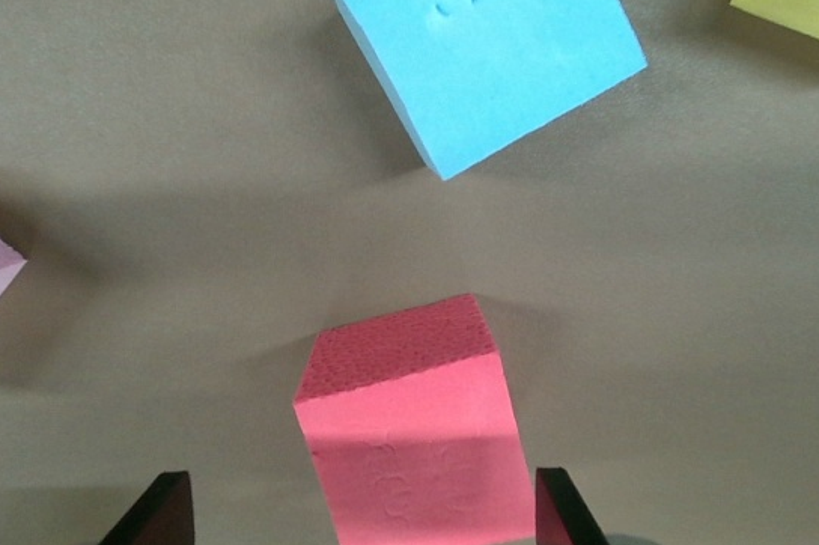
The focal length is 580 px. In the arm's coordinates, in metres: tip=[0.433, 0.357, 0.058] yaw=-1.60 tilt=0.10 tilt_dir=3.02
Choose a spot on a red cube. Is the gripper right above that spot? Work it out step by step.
Red cube: at (411, 453)
Spot straight below the gripper: (365, 470)
Offset right in the image ≈ 0.014 m
Offset up in the image ≈ 0.004 m
Image right, in the arm's axes = (cos(yaw), sin(yaw)) = (cos(-1.60), sin(-1.60)) = (-0.029, -1.000)
Image up, in the arm's axes = (-sin(yaw), cos(yaw)) = (1.000, -0.029)
Move = offset right × image right + offset up × image up = 0.014 × (-0.029, -1.000) + 0.004 × (1.000, -0.029) = (0.004, -0.014) m
New position = tip + move = (0.433, 0.357) + (0.004, -0.014) = (0.437, 0.343) m
Distance to move = √(0.004² + (-0.014)²) = 0.015 m
Lined up (within 0.02 m)? 0.015 < 0.02, so yes
